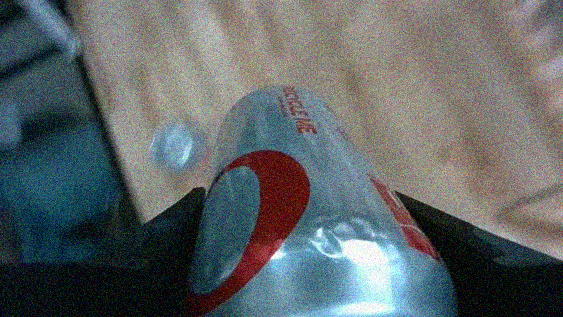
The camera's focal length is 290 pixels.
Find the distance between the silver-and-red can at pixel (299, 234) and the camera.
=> around 0.061 m
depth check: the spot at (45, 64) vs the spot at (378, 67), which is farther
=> the spot at (45, 64)
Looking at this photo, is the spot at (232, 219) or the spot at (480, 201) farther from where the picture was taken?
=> the spot at (480, 201)
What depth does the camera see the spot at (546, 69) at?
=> around 0.372 m
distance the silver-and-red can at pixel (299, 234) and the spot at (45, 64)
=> around 0.638 m
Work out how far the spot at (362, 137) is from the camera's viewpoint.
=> around 0.405 m
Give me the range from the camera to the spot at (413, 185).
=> around 0.389 m
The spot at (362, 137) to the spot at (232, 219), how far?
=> around 0.361 m
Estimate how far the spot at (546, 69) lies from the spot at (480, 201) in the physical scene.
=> around 0.193 m
